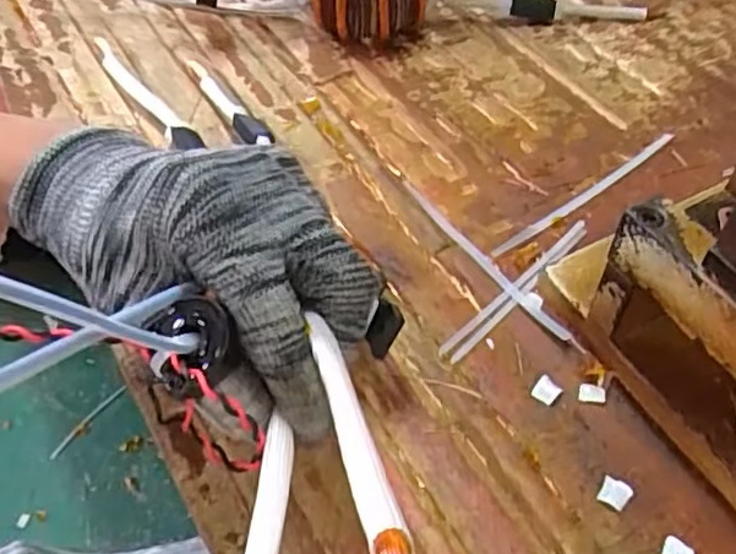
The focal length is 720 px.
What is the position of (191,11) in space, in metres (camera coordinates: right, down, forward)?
(-0.126, -0.189, 0.508)

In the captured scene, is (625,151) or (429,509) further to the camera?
(625,151)

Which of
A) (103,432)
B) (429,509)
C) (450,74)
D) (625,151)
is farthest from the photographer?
(103,432)

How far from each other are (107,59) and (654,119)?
354mm

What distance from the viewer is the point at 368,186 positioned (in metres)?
0.410

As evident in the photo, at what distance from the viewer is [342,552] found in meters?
0.284

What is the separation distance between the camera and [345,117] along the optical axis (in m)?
0.445

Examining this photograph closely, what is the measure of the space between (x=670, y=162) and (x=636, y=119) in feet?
0.151

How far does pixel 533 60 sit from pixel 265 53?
0.597 ft

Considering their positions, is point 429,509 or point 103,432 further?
point 103,432

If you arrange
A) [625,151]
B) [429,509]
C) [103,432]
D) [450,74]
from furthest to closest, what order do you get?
[103,432] > [450,74] > [625,151] > [429,509]

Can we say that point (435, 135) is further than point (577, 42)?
No

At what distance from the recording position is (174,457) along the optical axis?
304mm

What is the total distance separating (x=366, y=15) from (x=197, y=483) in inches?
12.43

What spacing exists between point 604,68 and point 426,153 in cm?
15.0

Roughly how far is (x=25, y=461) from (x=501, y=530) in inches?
36.94

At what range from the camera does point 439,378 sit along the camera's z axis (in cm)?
33.0

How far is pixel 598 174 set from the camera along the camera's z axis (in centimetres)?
40.7

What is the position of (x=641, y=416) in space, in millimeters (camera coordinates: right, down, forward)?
(121, 62, 320)

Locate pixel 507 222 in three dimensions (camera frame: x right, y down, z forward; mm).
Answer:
(76, -30, 388)

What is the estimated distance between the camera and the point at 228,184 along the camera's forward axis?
20.9cm

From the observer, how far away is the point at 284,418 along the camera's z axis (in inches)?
8.37

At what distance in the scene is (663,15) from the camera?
50.5cm
